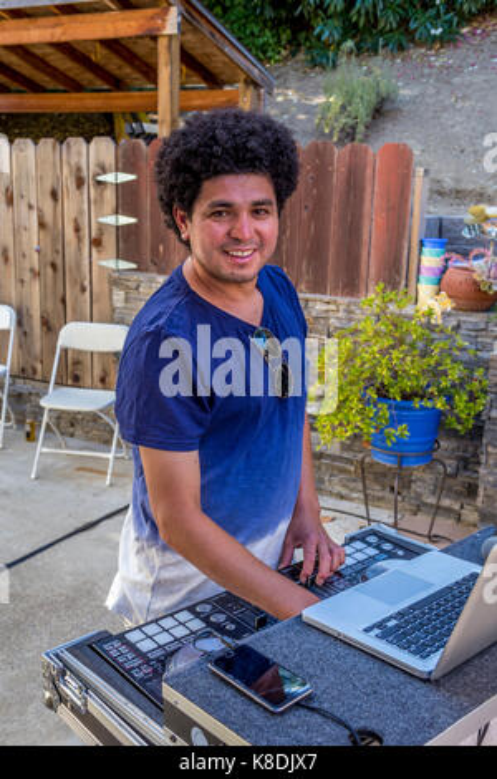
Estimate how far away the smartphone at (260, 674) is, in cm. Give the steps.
Opposite edges: (220, 652), (298, 703)
Actual size parallel to the image plane ≈ 12.3 cm
Apparent size = √((298 - 220)² + (703 - 652)²) = 93 px
Focal length ≈ 740 px
Distance from the camera = focal length × actual size / apparent size = 740 × 12.3 / 93 = 97.9 cm
